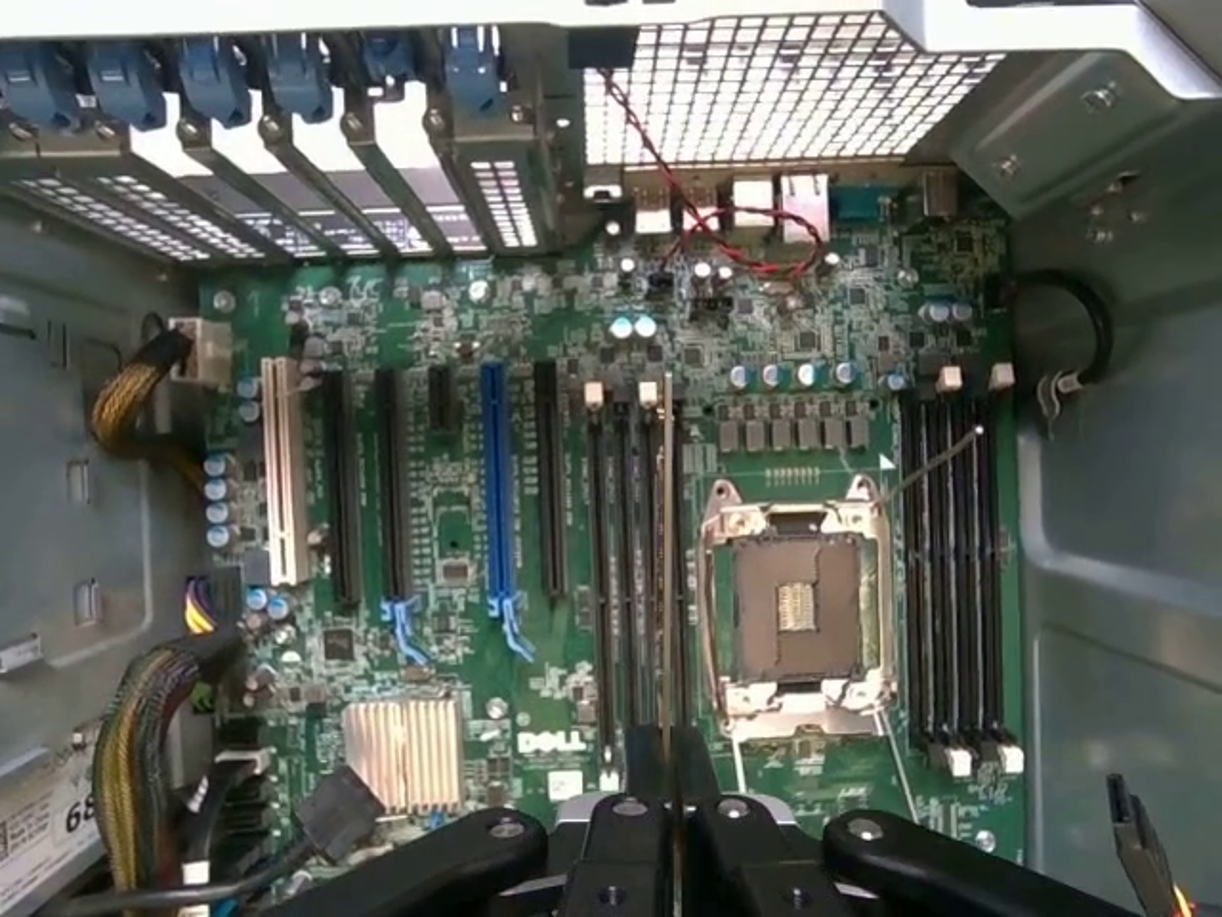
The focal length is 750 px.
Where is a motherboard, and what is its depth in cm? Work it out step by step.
Location: (434, 430)
Edges: (213, 560), (1015, 537)
Size in the image = sqrt((1015 - 213)^2 + (560 - 537)^2) = 802 px
Physical size: about 32.2 cm
Distance = focal length * physical size / size in the image = 750 * 32.2 / 802 = 30.1 cm
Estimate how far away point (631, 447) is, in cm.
29.8
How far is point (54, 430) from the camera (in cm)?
22.4
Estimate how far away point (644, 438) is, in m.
0.298
